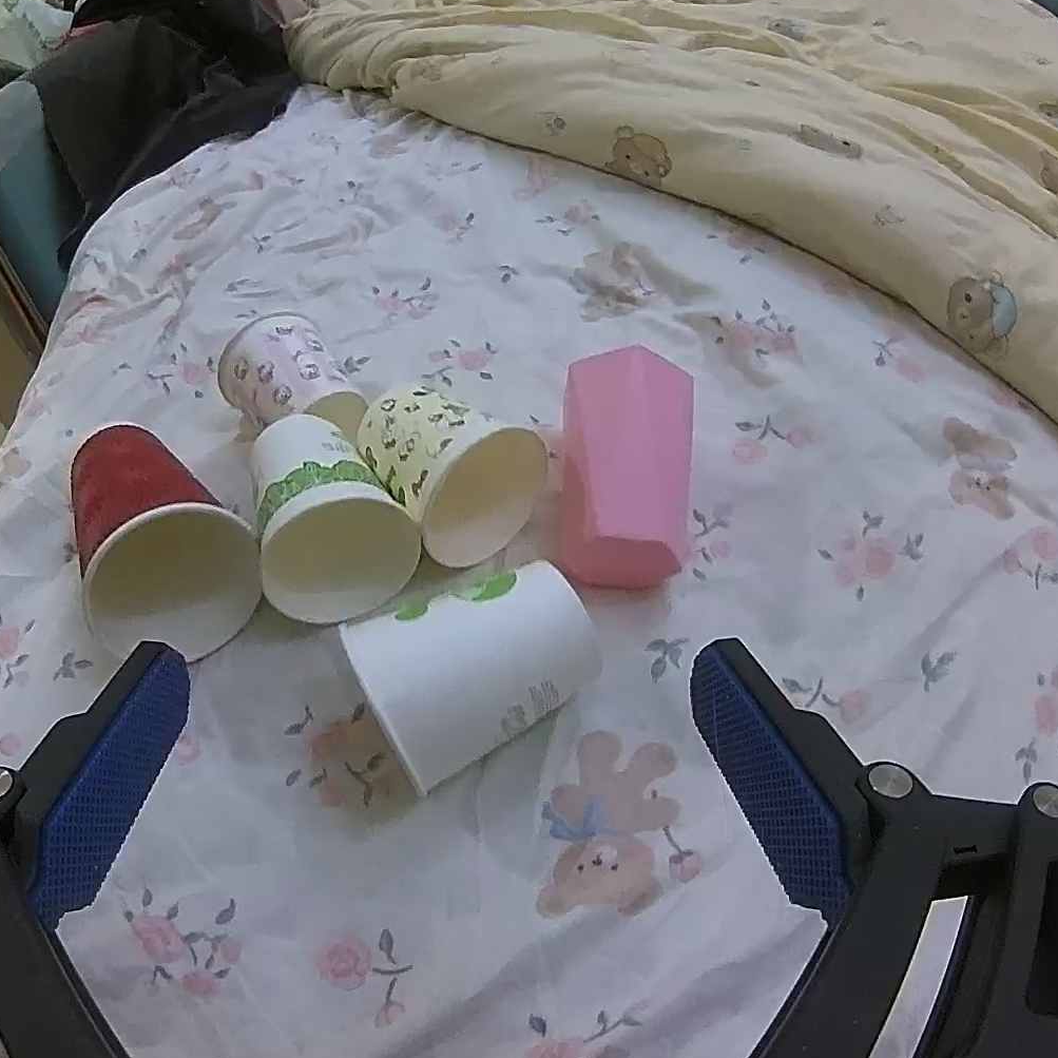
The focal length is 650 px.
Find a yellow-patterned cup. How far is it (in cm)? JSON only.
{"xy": [467, 476], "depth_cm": 27.0}
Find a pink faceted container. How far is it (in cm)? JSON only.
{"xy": [626, 400], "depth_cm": 27.9}
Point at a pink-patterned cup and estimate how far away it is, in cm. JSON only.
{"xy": [274, 367], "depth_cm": 33.1}
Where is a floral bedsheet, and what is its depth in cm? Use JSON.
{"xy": [309, 947], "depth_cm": 19.5}
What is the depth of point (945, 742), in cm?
18.7
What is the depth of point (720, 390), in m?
0.340
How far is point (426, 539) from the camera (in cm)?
27.4
